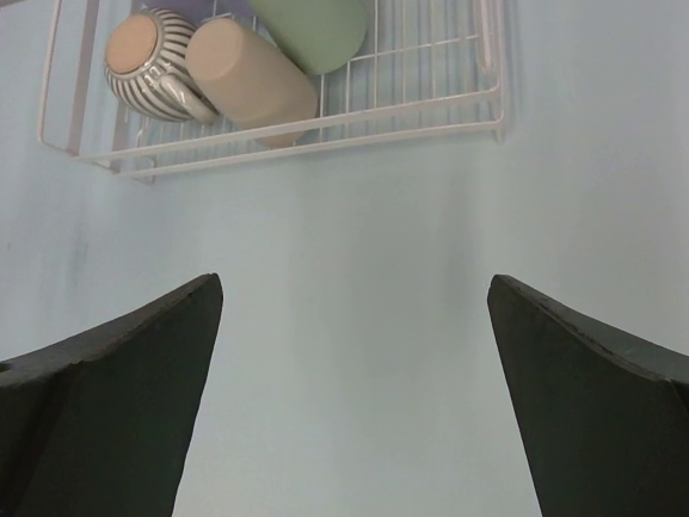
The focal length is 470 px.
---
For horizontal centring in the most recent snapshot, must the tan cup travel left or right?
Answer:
right
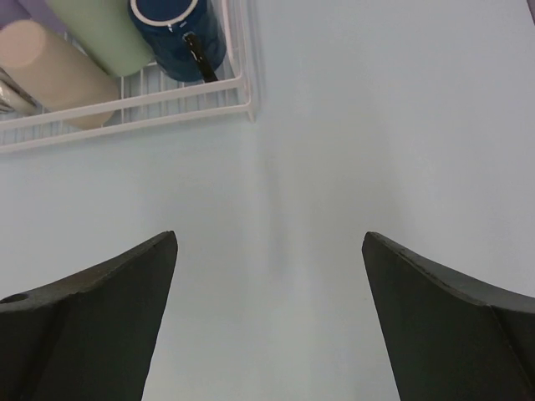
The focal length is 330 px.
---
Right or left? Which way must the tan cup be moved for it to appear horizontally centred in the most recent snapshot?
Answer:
right
